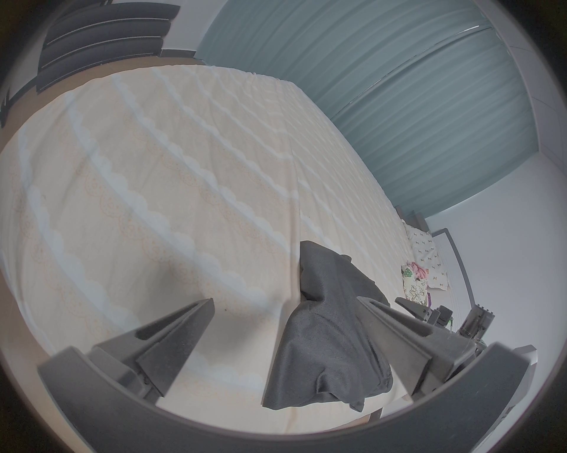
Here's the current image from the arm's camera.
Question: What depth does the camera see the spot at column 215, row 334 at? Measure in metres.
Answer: 0.104 m

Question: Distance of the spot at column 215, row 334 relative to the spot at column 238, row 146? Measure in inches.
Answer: 9.4 in

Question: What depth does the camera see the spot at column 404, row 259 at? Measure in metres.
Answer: 0.752 m

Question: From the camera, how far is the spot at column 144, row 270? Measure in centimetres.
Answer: 8.9 cm

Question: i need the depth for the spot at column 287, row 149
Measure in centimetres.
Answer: 29.3 cm

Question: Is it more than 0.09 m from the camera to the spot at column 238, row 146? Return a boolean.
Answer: true

